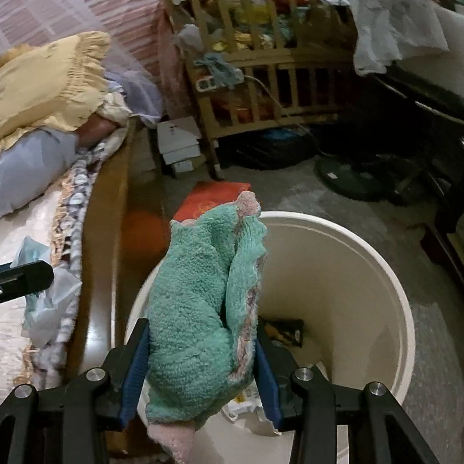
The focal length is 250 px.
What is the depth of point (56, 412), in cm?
6.0
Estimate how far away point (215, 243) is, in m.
0.127
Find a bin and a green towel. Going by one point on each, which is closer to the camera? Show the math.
Bin: pixel (376, 266), depth ≈ 20.2 cm
Green towel: pixel (204, 299), depth ≈ 11.1 cm
Comparison: 11.1 < 20.2
Closer: green towel
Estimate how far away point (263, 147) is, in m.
0.958
